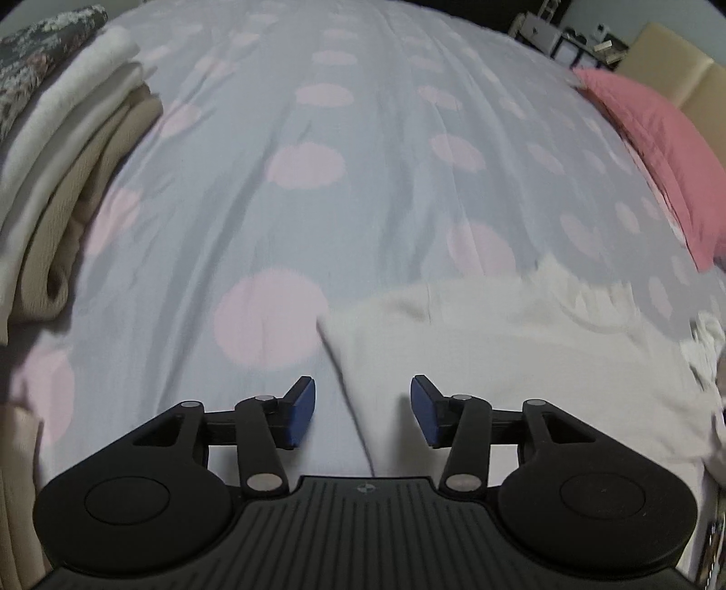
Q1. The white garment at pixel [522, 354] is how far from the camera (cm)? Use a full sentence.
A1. The white garment at pixel [522, 354] is at a depth of 24.3 centimetres.

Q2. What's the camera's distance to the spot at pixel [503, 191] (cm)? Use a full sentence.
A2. Looking through the camera, the spot at pixel [503, 191] is about 34.3 centimetres away.

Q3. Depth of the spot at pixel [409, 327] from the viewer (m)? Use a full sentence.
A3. The range from the camera to the spot at pixel [409, 327] is 0.230 metres.

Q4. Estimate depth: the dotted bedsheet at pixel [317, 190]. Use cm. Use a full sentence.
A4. Looking through the camera, the dotted bedsheet at pixel [317, 190] is about 27.1 centimetres away.

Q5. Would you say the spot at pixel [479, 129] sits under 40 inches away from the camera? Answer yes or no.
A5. yes

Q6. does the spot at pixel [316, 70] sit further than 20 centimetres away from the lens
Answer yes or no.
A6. yes

